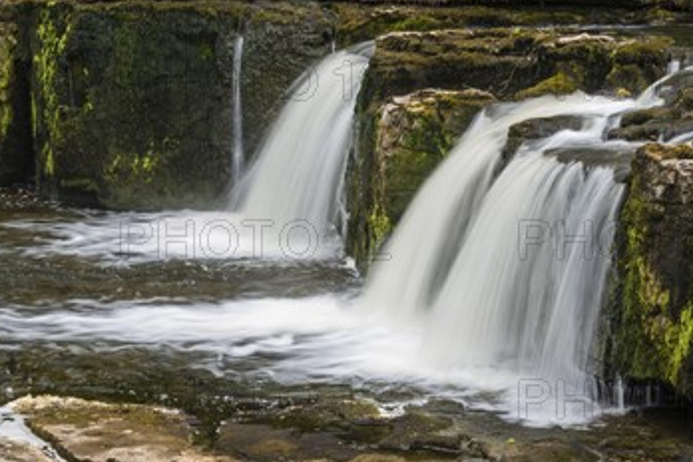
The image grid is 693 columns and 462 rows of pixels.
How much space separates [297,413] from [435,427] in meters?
0.92

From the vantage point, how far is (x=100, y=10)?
18.3 meters

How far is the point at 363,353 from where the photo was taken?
12.9 metres

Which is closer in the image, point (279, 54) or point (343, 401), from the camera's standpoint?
point (343, 401)

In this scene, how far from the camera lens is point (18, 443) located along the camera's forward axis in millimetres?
10506

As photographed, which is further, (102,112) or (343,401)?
(102,112)

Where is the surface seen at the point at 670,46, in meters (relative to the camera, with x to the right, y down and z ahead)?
(2.87, -1.63, 15.82)

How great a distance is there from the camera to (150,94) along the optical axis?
60.1ft

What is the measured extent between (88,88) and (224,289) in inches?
175

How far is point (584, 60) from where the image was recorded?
15360mm

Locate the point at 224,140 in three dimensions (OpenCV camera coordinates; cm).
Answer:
(-126, -93, 1817)

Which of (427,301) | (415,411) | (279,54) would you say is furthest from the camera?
(279,54)

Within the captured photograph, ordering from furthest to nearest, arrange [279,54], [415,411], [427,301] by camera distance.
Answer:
[279,54], [427,301], [415,411]

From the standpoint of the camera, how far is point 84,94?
61.0ft

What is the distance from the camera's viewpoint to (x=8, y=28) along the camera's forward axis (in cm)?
1948

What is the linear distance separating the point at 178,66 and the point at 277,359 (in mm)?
6234

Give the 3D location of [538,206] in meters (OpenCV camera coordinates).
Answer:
(1.37, -0.18, 12.67)

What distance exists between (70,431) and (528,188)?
13.1 feet

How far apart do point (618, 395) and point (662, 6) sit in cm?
815

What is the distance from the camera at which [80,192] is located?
1868 cm

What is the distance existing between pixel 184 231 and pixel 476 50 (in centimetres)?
349

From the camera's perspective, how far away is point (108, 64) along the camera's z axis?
18439mm

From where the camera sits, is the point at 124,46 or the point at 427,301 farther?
the point at 124,46
